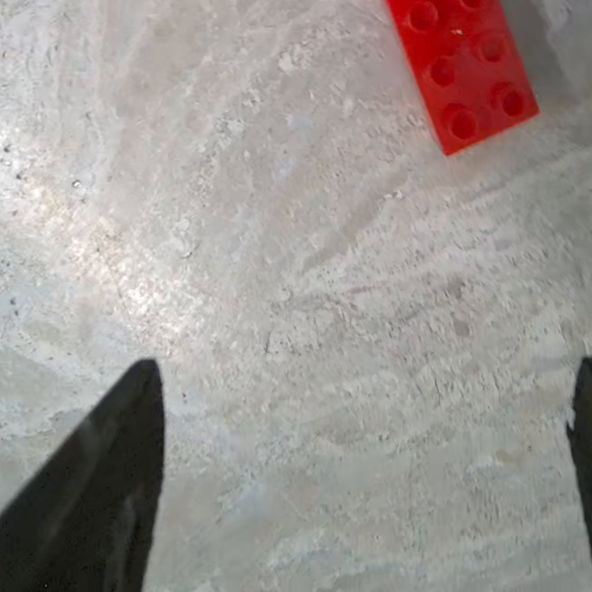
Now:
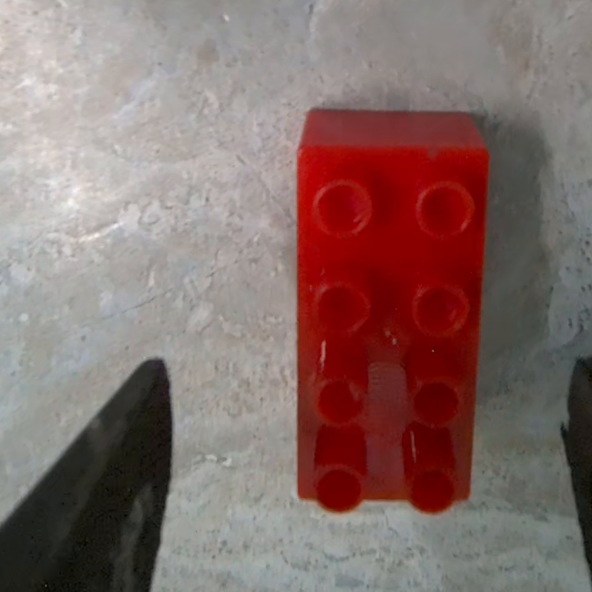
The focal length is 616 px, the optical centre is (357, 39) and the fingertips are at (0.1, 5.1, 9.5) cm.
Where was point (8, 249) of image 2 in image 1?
[223, 113]
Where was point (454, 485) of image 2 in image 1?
[523, 99]
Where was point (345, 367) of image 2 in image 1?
[439, 51]
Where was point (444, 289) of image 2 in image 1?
out of view
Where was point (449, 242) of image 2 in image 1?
out of view
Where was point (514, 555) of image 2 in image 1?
out of view
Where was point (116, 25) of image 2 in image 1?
out of view
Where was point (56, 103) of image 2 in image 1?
[220, 11]
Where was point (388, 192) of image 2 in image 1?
out of view
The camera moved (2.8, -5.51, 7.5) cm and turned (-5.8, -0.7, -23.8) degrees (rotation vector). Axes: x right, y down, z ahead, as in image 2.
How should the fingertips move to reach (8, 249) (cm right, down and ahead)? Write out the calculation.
In image 1: (223, 113)
Lens distortion: small
Corrected for the turn = (223, 113) rotated by (5.8, 0.7, 23.8) degrees = (225, -6)
Disparity in y = -6 - 249 = -255 px
Pixels from centre = -6 - 39 = -45 px
Depth = (focal length * move down - pixels from centre * move ahead) / disparity = (616 * (-5.51) - (-45) * 7.5) / (-255) = (-3394.16 - (-337.5)) / (-255) = -3056.66 / (-255) = 12.0 cm
Right of the camera ≈ -6.8 cm
Down from the camera ≈ 3.8 cm
From the fingertips = (right, down, depth) - fingertips = (-6.8, 3.8, 12.0) - (0.1, 5.1, 9.5) = (-6.9, -1.3, 2.5) cm
Between the fingers? no
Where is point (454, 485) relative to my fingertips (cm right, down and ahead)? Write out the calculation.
In image 1: (523, 99)
Lens distortion: small
Corrected for the turn = (523, 99) rotated by (5.8, 0.7, 23.8) degrees = (504, 101)
Disparity in y = 101 - 485 = -384 px
Pixels from centre = 101 - 39 = 62 px
Depth = (focal length * move down - pixels from centre * move ahead) / disparity = (616 * (-5.51) - 62 * 7.5) / (-384) = (-3394.16 - 465) / (-384) = -3859.16 / (-384) = 10.0 cm
Right of the camera ≈ 1.6 cm
Down from the camera ≈ 6.7 cm
From the fingertips = (right, down, depth) - fingertips = (1.6, 6.7, 10.0) - (0.1, 5.1, 9.5) = (1.5, 1.6, 0.5) cm
Between the fingers? no
